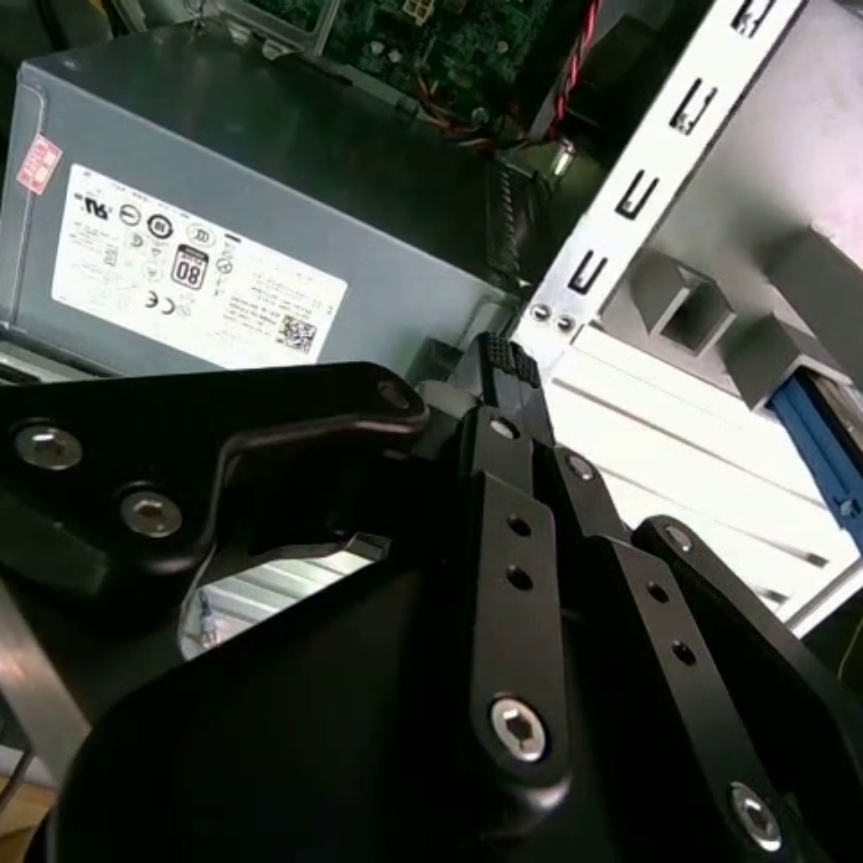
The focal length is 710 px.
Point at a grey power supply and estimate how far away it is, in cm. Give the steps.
Location: (216, 205)
Endpoints: (7, 180), (522, 242)
Apparent size = sqrt((522 - 7)^2 + (242 - 180)^2) = 519 px
Real size ≈ 15.1 cm
Distance = focal length * real size / apparent size = 710 * 15.1 / 519 = 20.7 cm
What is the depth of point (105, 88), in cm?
18.0
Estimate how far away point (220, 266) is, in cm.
19.8
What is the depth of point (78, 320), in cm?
20.9
